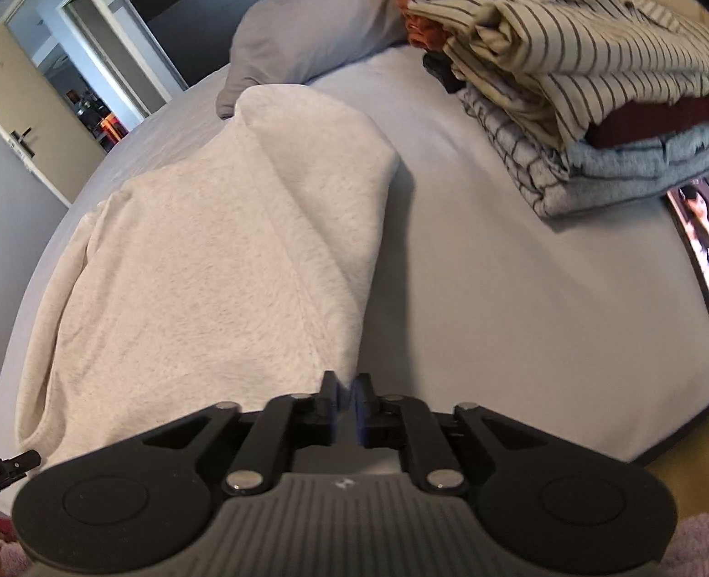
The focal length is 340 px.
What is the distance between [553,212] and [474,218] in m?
0.07

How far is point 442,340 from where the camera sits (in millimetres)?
235

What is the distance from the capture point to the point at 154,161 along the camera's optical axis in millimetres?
745

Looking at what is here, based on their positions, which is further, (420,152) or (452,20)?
(420,152)

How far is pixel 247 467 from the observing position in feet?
0.19

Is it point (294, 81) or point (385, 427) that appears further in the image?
point (294, 81)

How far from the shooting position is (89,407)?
0.907 ft

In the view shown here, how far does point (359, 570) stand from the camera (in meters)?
0.04

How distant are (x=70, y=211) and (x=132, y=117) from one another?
8.373 feet

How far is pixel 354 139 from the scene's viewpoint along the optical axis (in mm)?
304

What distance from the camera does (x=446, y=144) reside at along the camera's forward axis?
356 millimetres

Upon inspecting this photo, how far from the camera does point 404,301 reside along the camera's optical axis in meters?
0.26

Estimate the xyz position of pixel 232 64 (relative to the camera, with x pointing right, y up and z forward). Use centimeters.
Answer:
(-32.1, 60.1, 72.5)

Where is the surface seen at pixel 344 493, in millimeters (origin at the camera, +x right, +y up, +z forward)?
(-2, -36, 52)

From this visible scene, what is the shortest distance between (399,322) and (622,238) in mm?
206

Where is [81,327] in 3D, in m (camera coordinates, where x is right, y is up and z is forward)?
(-0.365, -0.048, 0.348)

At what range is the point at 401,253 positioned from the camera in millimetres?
289

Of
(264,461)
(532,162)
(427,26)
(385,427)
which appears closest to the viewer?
(264,461)

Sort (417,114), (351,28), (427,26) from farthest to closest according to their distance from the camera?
(351,28) > (417,114) > (427,26)

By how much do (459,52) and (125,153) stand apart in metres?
1.30

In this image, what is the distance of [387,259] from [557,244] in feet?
0.48

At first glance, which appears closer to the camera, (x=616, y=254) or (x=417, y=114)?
(x=616, y=254)

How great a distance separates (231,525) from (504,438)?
66 mm
